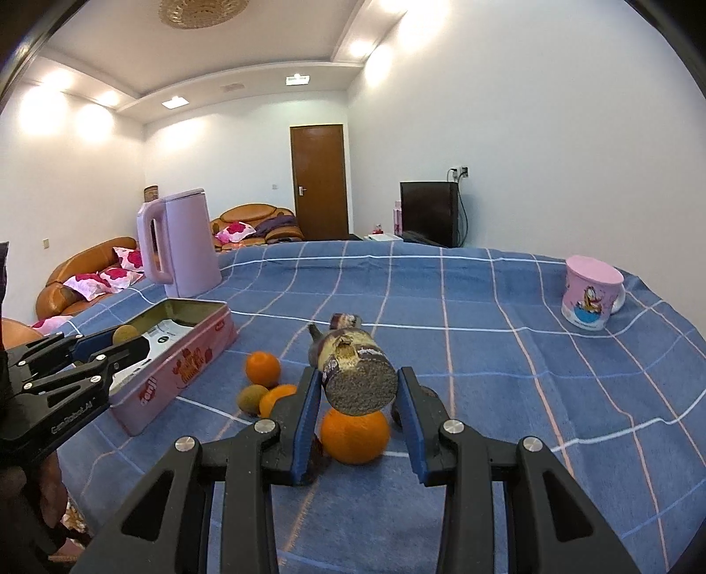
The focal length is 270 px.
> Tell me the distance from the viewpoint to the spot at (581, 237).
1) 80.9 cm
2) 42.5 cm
1) 80.9 cm
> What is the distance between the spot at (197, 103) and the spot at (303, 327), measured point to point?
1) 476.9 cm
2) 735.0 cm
1) 476.9 cm
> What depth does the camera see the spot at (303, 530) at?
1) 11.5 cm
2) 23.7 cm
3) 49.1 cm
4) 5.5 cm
1) 11.5 cm
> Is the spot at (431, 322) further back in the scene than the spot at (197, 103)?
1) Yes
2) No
2) No
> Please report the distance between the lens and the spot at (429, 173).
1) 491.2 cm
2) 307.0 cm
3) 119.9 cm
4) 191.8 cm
4) 191.8 cm
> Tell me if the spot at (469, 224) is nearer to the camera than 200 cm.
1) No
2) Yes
2) Yes
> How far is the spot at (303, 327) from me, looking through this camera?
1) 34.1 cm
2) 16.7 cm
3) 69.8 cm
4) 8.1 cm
1) 34.1 cm
